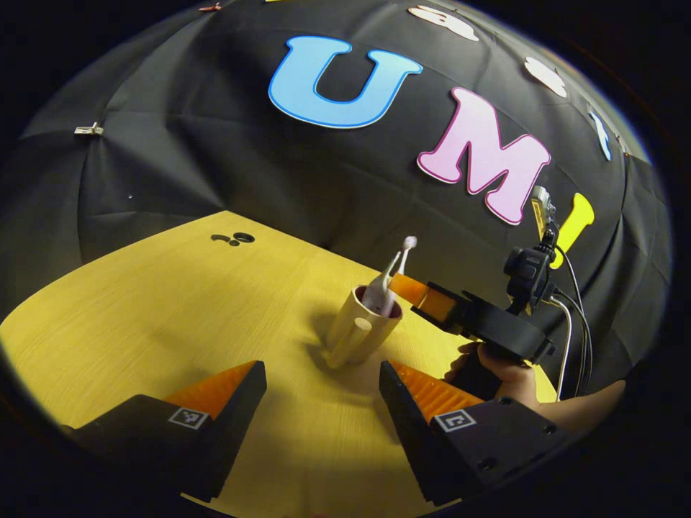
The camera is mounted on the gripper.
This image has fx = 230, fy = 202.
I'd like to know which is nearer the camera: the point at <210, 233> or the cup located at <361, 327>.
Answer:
the cup located at <361, 327>
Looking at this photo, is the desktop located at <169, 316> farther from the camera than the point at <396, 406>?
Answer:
yes
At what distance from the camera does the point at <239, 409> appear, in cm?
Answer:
approx. 8.1 cm
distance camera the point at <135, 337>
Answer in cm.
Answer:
approx. 16.0 cm
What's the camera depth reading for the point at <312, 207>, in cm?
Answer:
approx. 56.5 cm
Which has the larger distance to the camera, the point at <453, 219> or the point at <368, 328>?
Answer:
the point at <453, 219>
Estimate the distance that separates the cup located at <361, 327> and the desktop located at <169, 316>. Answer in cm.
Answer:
approx. 23.0 cm
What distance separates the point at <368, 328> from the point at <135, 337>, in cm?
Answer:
approx. 26.1 cm
